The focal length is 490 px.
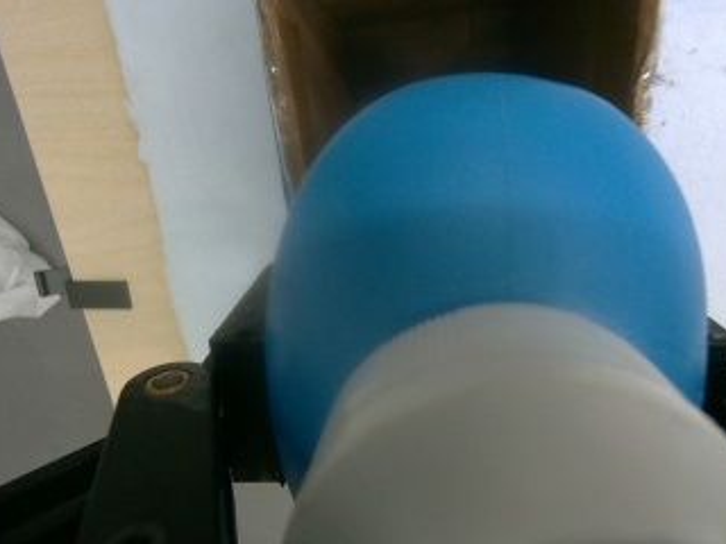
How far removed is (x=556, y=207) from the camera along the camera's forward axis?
0.237ft

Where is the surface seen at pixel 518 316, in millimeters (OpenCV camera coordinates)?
(22, 6, 67)

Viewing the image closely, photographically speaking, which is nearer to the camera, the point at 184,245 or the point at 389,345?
the point at 389,345

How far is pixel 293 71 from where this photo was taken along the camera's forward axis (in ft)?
0.46

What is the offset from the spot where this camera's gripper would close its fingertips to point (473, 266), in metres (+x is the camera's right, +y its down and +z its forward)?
(-0.002, -0.008, -0.041)

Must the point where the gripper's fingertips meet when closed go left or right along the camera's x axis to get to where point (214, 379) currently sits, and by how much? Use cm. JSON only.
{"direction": "left", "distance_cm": 4.5}

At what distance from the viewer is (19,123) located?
993 mm

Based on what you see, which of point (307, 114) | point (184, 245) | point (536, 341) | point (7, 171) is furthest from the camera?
point (7, 171)

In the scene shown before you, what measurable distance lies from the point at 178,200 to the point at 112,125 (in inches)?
2.45

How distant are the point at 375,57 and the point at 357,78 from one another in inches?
0.58

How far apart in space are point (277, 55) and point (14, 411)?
1.39 meters

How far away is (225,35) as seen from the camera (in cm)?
28.5

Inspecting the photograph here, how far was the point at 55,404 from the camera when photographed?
1190mm

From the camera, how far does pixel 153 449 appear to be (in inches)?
2.86

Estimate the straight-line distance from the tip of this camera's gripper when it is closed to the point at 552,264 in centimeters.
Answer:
4.4

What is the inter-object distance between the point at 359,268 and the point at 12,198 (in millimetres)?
1218

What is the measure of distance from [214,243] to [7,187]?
3.158 ft

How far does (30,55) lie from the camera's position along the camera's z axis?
31.4 centimetres

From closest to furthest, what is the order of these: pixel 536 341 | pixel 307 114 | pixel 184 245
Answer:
pixel 536 341, pixel 307 114, pixel 184 245

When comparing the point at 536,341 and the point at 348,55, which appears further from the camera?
the point at 348,55

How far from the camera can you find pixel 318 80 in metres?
0.18

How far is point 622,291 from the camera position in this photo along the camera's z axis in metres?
0.07

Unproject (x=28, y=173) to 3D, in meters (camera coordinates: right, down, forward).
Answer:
(-0.663, -0.197, 1.031)

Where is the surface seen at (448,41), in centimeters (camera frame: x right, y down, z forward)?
(4.7, -12.6, 26.5)

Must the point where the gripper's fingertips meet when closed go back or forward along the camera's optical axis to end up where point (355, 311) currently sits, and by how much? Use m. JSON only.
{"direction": "back", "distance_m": 0.035}

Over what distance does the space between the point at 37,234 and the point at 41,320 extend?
0.19 meters
